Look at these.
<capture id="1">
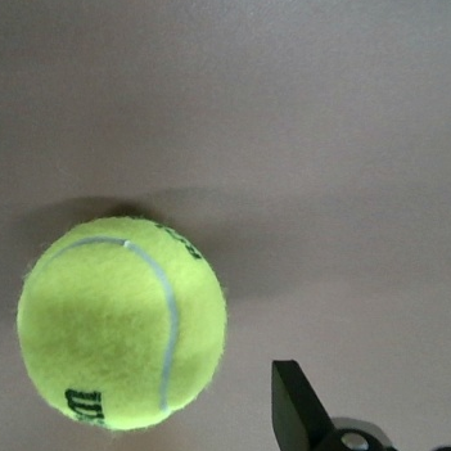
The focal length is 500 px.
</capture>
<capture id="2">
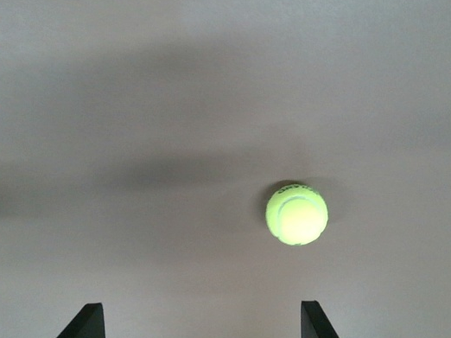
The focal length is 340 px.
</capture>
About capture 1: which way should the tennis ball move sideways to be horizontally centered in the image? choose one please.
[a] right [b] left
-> [a] right
